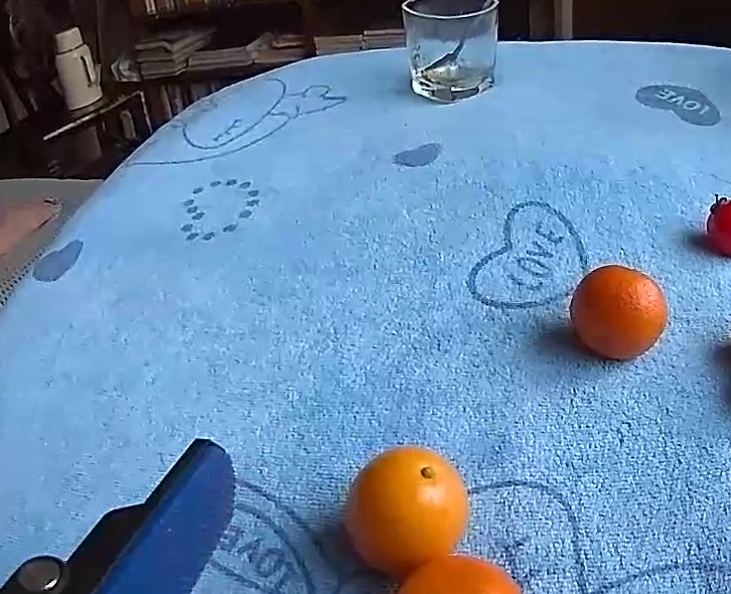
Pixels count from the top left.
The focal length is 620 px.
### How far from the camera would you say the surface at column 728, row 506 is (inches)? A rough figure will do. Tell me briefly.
The z-distance from the camera to the surface at column 728, row 506 is 7 inches.

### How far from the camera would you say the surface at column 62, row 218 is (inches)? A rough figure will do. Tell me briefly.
The z-distance from the camera to the surface at column 62, row 218 is 47 inches.

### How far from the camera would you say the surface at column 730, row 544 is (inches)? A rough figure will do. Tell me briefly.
The z-distance from the camera to the surface at column 730, row 544 is 6 inches.

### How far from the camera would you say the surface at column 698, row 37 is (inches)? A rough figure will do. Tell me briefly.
The z-distance from the camera to the surface at column 698, row 37 is 67 inches.

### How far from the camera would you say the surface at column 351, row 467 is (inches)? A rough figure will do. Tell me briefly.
The z-distance from the camera to the surface at column 351, row 467 is 9 inches.

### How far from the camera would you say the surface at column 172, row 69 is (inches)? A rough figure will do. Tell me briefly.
The z-distance from the camera to the surface at column 172, row 69 is 86 inches.

